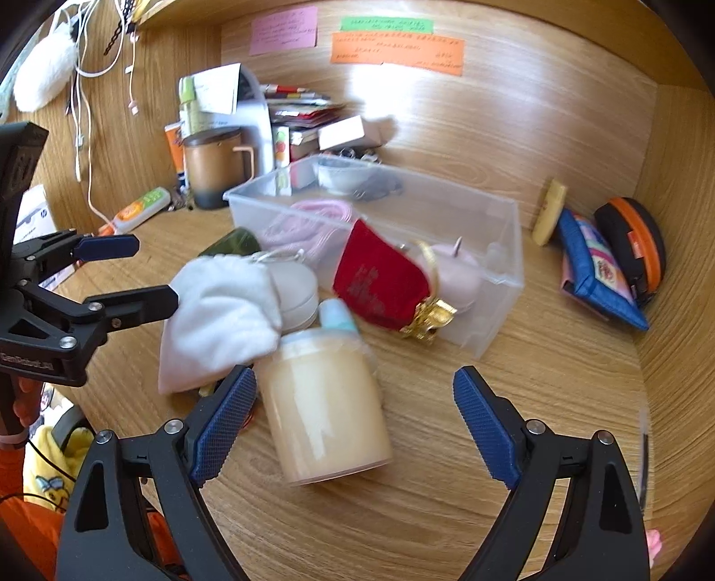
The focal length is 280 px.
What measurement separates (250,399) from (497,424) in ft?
0.297

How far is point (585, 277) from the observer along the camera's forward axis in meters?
0.207

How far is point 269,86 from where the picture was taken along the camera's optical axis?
350 millimetres

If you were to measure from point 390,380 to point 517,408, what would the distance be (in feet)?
0.328

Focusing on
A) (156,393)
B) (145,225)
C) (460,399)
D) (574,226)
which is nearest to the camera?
(460,399)

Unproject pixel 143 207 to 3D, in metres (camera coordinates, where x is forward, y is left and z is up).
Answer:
(0.335, 0.339, 0.145)

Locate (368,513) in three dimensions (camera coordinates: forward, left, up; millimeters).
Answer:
(118, -8, -119)

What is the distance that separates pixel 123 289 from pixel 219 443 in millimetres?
278

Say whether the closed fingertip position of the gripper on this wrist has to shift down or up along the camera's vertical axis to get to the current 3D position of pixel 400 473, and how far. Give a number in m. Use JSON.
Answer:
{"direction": "down", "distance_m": 0.066}

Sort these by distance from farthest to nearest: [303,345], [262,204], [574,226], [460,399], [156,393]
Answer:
[574,226] > [262,204] > [156,393] > [303,345] > [460,399]

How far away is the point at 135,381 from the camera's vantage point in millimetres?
161

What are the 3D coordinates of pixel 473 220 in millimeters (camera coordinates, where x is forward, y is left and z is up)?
(286, -138, 88)

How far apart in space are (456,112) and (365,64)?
0.161 m

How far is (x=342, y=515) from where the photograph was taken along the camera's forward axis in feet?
0.382

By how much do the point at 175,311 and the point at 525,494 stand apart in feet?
0.538

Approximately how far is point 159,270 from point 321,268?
198 mm

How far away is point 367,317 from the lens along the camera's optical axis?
0.213 m

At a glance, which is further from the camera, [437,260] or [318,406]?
[437,260]

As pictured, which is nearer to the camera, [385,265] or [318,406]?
[318,406]

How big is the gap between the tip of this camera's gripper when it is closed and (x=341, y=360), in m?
0.013

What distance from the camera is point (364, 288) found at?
0.187m

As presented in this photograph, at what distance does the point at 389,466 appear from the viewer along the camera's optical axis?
0.458 ft

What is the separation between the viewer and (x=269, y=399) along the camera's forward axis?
115mm

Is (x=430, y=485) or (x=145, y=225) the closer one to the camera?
(x=430, y=485)

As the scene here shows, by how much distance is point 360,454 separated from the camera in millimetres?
99

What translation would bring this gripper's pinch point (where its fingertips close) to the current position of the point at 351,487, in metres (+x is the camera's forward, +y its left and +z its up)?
(0.000, 0.002, -0.071)

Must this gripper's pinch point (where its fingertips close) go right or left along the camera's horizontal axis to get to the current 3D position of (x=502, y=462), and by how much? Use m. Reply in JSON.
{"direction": "right", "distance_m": 0.042}
